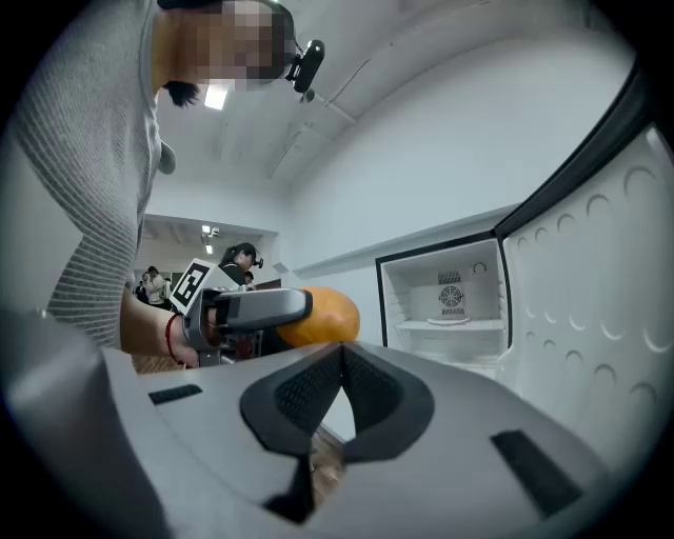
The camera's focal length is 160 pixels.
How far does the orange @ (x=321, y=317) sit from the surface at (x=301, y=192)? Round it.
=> approx 113 inches
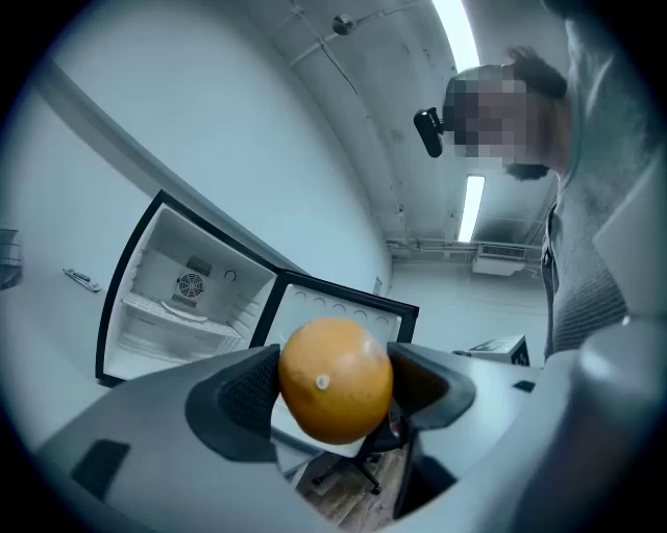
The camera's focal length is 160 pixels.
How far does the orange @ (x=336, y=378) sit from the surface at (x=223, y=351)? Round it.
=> approx 24 inches
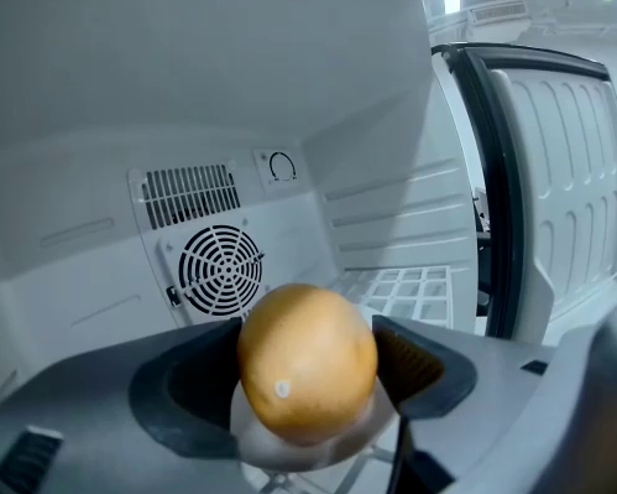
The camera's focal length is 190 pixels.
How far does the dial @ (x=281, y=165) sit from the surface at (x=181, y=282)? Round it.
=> approx 7 inches
